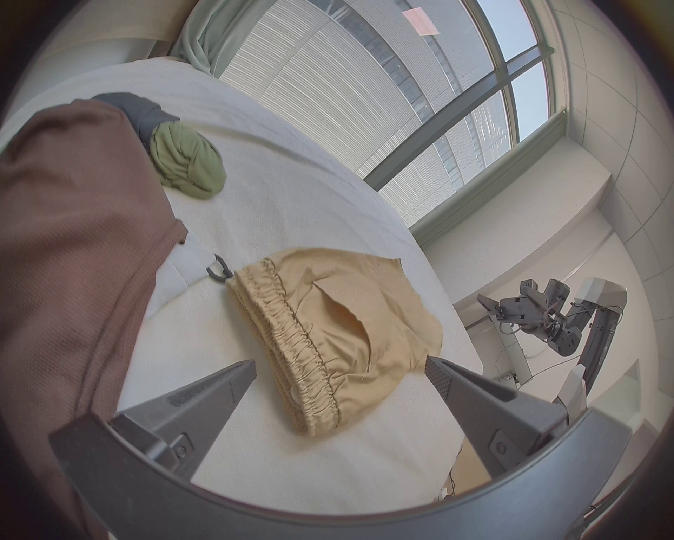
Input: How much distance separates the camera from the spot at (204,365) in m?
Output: About 0.11 m
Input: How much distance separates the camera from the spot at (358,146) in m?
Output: About 1.20 m
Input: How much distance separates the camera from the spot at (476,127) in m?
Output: About 1.11 m
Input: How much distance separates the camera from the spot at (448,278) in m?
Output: About 1.84 m
